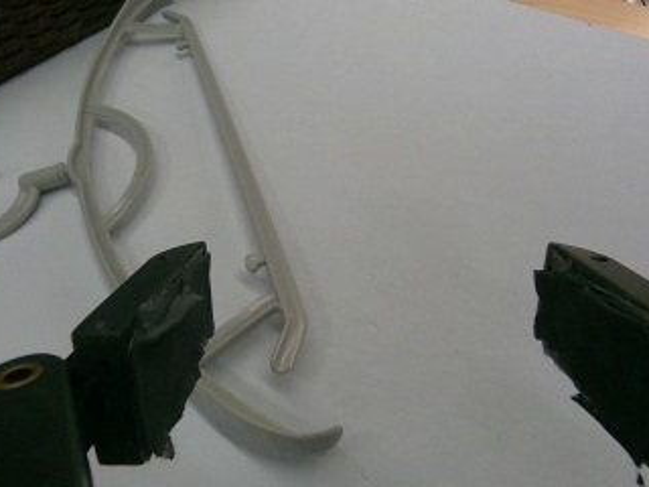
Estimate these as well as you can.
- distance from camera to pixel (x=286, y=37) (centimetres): 36.6
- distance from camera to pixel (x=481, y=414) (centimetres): 18.7
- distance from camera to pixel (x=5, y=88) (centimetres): 34.3
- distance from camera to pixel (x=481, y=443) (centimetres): 18.1
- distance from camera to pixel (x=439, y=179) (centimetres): 26.8
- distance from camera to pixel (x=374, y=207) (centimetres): 25.7
